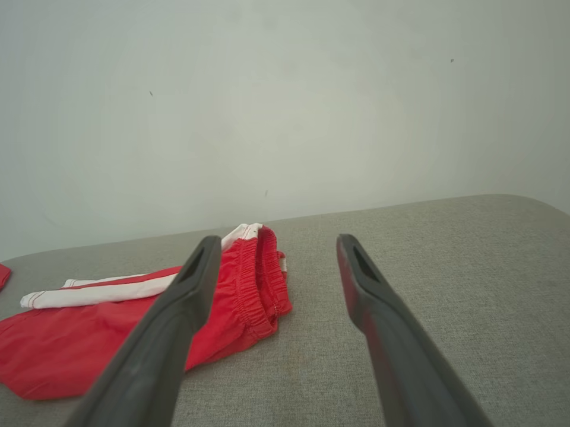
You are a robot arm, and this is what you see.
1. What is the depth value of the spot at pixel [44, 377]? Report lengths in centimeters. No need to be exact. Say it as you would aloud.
twenty-two centimetres
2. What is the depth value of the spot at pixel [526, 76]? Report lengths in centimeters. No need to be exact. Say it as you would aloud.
forty-nine centimetres
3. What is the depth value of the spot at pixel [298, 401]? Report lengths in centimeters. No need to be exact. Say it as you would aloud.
nineteen centimetres
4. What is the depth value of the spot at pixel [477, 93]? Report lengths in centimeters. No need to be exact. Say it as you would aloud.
fifty-one centimetres
